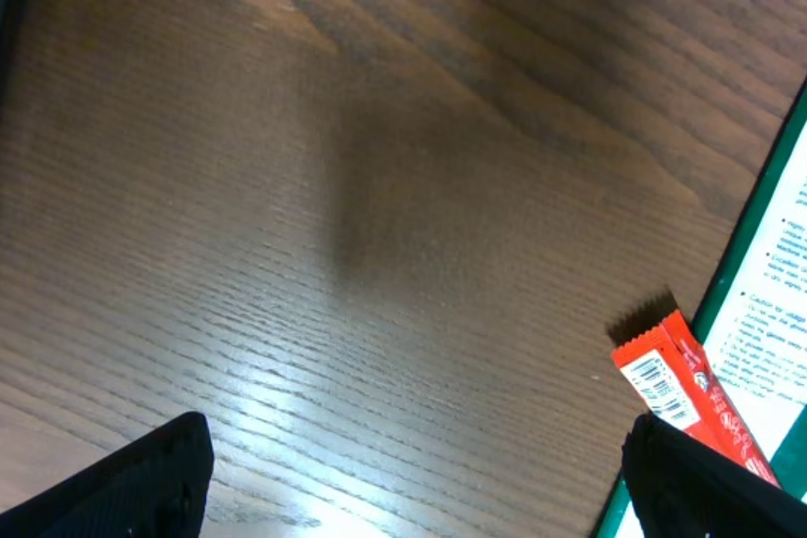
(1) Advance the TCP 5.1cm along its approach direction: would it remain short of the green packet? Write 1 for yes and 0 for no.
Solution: 1
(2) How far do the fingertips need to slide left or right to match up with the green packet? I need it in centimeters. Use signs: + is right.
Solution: +15.3
